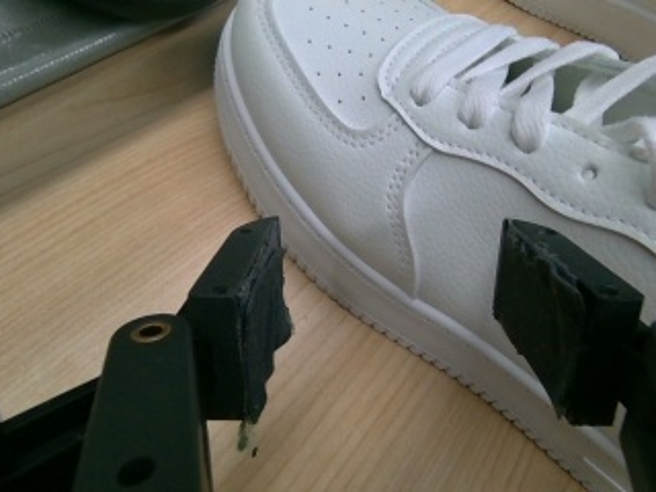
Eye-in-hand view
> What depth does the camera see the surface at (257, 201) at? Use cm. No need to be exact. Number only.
17
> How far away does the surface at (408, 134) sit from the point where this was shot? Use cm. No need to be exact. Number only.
12
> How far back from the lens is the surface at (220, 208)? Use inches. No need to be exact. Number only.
7
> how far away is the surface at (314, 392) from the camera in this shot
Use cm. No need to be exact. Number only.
15
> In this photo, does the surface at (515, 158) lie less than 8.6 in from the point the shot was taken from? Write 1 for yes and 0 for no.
1
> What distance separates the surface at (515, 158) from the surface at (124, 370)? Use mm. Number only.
99
